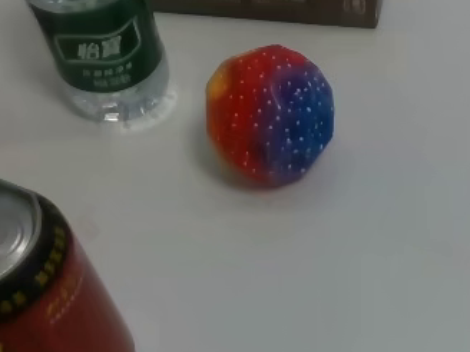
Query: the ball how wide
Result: roughly 64 millimetres
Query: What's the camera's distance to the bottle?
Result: roughly 433 millimetres
